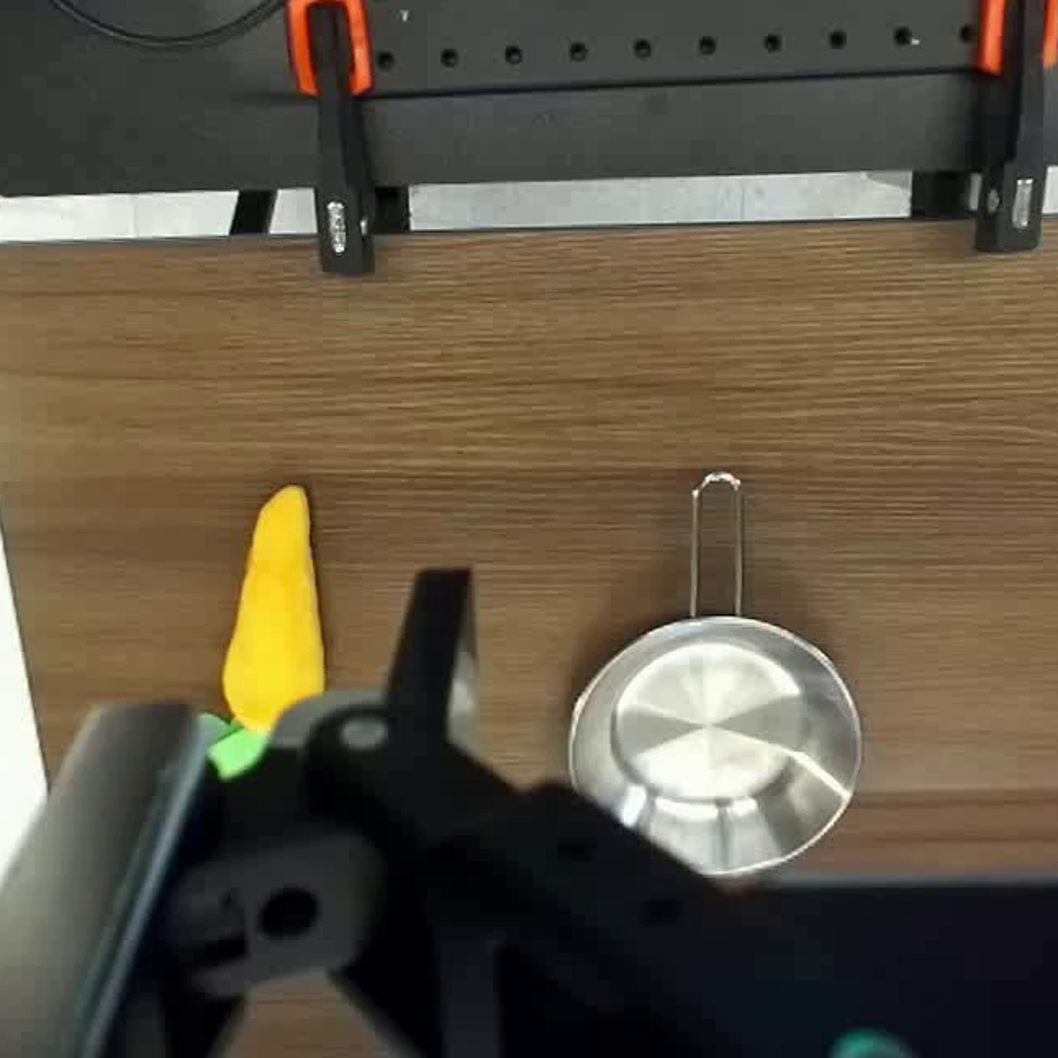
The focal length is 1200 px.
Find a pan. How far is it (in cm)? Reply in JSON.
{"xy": [716, 737], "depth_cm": 58.4}
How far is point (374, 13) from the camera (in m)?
0.476
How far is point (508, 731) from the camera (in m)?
0.591
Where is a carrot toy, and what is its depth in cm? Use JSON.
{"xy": [275, 626], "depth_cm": 51.9}
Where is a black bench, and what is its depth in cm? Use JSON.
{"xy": [680, 125], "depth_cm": 49.3}
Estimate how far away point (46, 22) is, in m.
0.482
